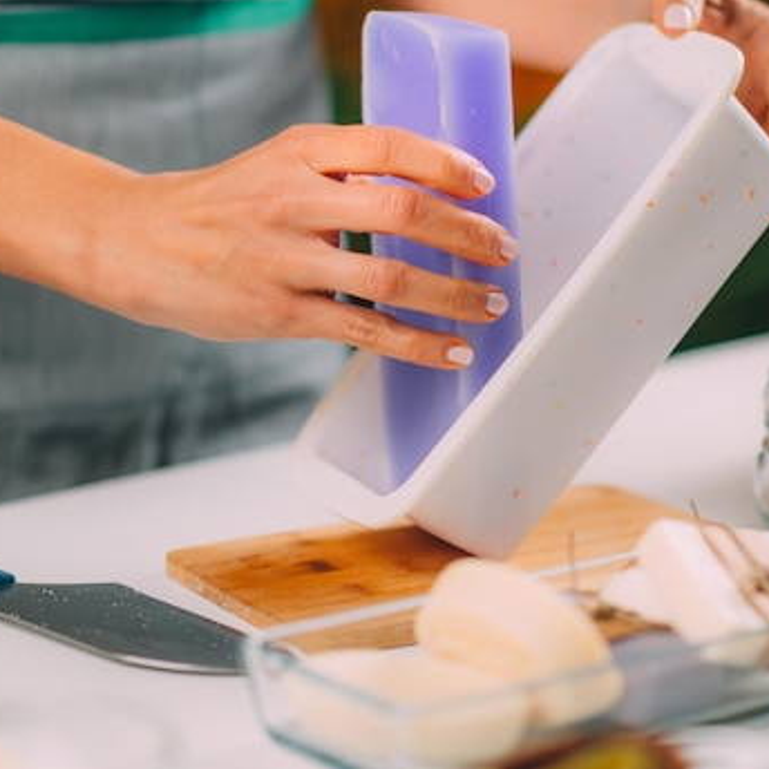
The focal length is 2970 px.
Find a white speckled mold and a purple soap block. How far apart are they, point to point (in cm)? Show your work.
White speckled mold: pixel (586, 289), depth ≈ 122.7 cm
Purple soap block: pixel (479, 124), depth ≈ 126.4 cm
Offset in the image plane ≈ 8.4 cm
Depth offset = 126.4 − 122.7 = 3.7 cm
Total distance = √(offset in the image plane² + depth offset²) = √(8.4² + 3.7²) = 9.2 cm
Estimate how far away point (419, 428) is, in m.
1.315
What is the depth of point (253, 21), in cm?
164.2
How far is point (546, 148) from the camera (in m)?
1.382
